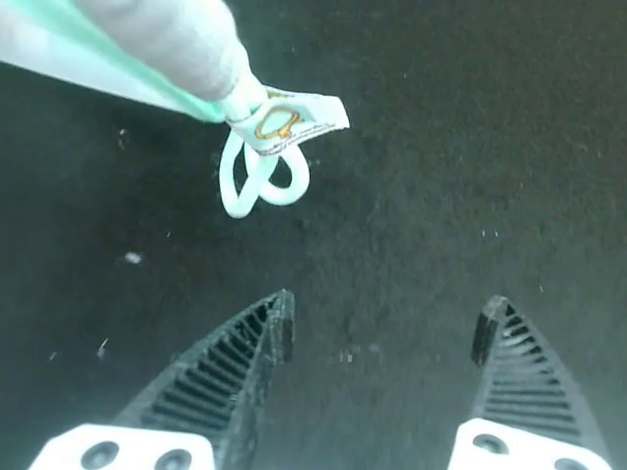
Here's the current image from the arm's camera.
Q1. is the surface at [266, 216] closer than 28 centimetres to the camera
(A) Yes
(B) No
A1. (A) Yes

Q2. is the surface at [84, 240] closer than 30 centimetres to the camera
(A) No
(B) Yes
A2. (B) Yes

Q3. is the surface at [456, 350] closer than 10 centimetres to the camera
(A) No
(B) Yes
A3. (A) No

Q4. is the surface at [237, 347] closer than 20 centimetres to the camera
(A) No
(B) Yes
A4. (B) Yes

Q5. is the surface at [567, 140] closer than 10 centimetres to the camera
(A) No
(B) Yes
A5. (A) No

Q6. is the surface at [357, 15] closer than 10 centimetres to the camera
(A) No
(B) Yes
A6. (A) No

